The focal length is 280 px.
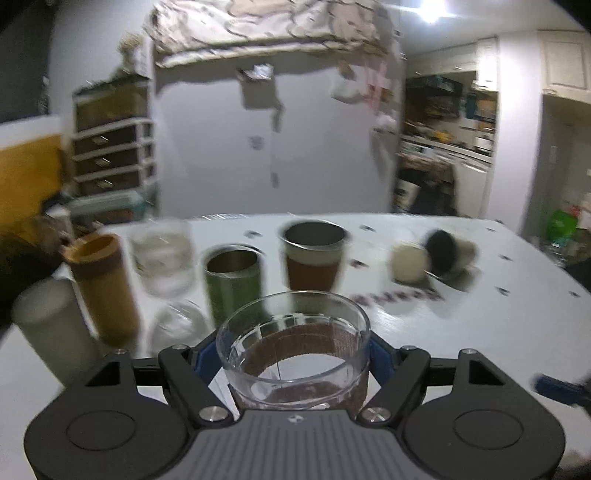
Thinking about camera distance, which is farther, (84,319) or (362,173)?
(362,173)

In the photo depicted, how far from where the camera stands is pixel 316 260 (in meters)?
0.30

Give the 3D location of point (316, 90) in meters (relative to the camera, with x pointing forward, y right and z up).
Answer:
(1.016, 0.094, 0.780)

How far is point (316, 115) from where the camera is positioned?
107.8 centimetres

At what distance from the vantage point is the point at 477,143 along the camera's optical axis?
5.758ft

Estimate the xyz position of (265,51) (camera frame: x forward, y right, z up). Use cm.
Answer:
(87.2, -12.1, 90.3)

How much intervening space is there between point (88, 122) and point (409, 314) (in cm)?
129.5

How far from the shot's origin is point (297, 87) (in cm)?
100.2

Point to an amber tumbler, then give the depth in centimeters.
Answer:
(102, 284), 24.5 centimeters

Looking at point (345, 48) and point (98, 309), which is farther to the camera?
point (345, 48)

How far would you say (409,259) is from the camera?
1.317ft

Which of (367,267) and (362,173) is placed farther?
(362,173)

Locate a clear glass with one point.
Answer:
(163, 259)

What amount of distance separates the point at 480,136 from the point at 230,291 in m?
2.49

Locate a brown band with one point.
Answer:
[296, 351]

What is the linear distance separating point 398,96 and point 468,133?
76.10 inches

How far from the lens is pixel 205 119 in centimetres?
102.9

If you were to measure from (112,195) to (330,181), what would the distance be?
0.96 m

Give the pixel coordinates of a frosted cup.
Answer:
(52, 332)

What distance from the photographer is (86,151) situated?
79.9 cm

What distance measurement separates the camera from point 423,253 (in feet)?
1.28
